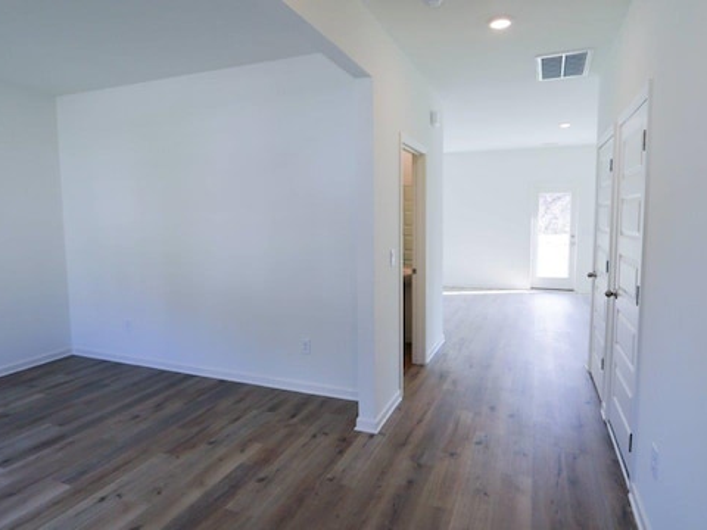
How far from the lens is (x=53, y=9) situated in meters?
2.71

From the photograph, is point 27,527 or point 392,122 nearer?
point 27,527

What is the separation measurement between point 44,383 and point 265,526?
3.03 metres

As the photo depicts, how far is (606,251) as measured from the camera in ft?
11.3

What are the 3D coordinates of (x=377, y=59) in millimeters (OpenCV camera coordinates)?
(157, -1338, 3005)

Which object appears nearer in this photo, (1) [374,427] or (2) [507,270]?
(1) [374,427]

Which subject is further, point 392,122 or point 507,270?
point 507,270

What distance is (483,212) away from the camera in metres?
9.18

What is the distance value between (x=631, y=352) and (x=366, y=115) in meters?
2.07

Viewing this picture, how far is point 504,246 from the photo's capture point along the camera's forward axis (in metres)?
9.08

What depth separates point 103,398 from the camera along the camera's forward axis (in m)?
3.72

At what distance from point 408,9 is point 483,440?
2704 mm

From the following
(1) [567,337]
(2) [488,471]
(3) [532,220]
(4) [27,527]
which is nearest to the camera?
(4) [27,527]

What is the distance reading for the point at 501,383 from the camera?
4.00 meters

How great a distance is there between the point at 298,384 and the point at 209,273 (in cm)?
126

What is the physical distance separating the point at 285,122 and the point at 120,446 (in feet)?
8.49

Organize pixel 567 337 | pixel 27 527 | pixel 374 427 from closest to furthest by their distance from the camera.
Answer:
pixel 27 527, pixel 374 427, pixel 567 337

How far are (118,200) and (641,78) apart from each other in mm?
4315

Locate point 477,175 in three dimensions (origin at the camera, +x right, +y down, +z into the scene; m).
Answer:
(2.45, -1.76, 9.13)

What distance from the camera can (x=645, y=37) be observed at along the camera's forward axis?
234cm

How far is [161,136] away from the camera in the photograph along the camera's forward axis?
4.16 metres

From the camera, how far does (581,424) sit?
3.20 meters

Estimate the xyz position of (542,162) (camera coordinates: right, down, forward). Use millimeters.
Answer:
(3555, -1925, 8731)
